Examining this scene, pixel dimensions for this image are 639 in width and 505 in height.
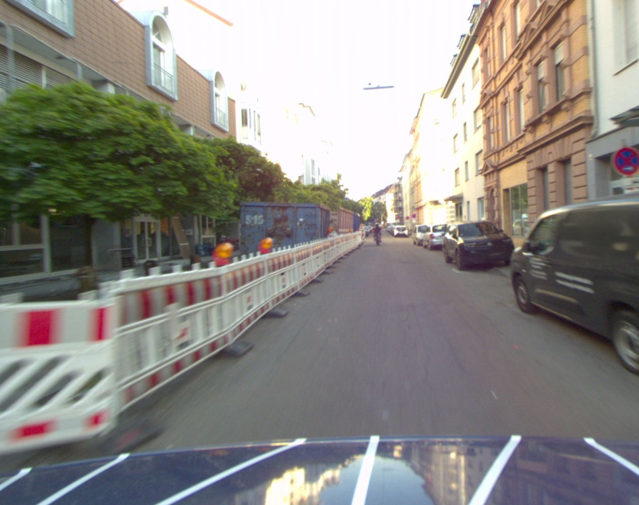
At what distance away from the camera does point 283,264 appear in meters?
8.86

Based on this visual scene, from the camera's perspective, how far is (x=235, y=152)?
17.6 metres

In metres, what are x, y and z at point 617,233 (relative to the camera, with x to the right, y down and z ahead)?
(3.08, -0.19, 3.89)

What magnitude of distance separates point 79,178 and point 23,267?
12.4m

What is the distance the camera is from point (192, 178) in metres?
9.43

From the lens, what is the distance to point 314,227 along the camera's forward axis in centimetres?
1345

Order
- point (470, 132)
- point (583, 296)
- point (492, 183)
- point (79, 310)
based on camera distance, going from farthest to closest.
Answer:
1. point (470, 132)
2. point (492, 183)
3. point (79, 310)
4. point (583, 296)

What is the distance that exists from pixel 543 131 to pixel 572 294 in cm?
1107

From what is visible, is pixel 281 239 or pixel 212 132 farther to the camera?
pixel 212 132

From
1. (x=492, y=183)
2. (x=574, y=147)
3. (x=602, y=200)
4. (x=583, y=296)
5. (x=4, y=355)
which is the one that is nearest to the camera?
(x=4, y=355)

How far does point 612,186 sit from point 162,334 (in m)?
10.9

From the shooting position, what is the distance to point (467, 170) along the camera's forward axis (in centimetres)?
2830

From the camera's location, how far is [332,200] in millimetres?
36912

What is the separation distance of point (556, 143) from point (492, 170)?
25.7ft

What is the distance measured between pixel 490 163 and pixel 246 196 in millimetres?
12621

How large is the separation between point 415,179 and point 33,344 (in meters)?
68.8

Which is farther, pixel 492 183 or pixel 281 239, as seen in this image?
pixel 492 183

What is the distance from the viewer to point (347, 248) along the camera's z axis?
909 inches

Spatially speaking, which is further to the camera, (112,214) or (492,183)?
(492,183)

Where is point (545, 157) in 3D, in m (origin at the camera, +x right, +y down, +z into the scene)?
(7.85, -3.26, 13.28)

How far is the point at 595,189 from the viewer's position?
9.91 m

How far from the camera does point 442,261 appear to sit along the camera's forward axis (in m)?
18.1

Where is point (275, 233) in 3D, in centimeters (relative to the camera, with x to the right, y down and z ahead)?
(-126, -65, 1355)
